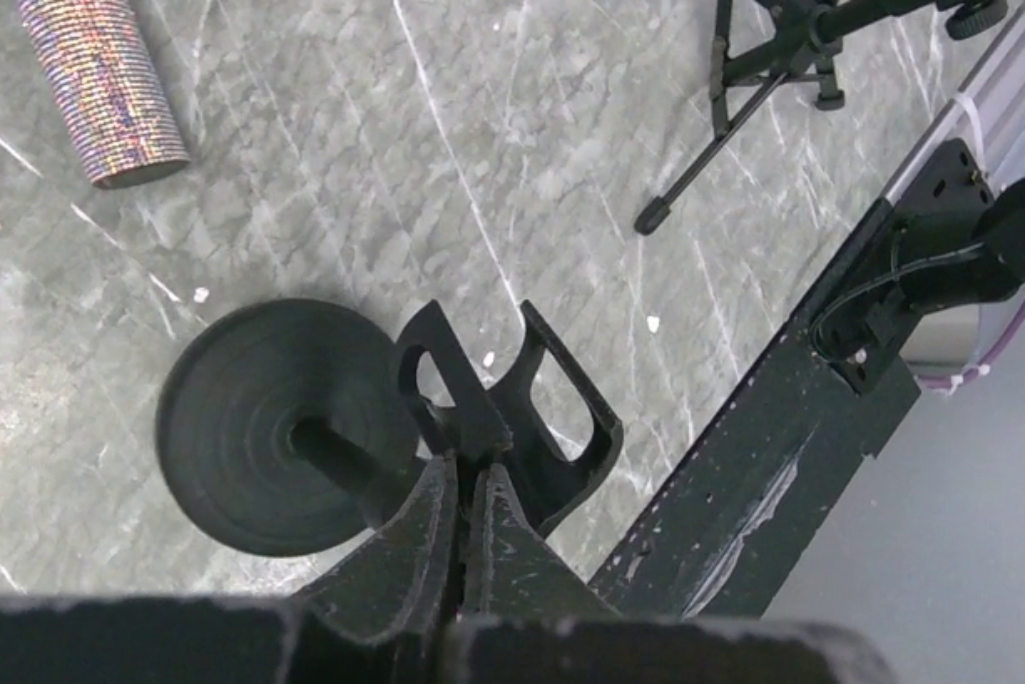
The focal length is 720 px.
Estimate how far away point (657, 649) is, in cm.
3.3
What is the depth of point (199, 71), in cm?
31.5
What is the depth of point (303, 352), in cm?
33.0
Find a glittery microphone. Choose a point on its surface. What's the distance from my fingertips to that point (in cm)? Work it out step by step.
Where the fingertips would meet: at (475, 476), depth ≈ 14.9 cm
Glittery microphone: at (81, 22), depth ≈ 26.5 cm
Ahead = object depth - fingertip depth = 26.5 - 14.9 = 11.6 cm
Right of the fingertips ≈ -15.1 cm
Down from the fingertips ≈ -15.4 cm
Total distance = √(ahead² + right² + down²) = √(11.6² + (-15.1)² + (-15.4)²) = 24.5 cm
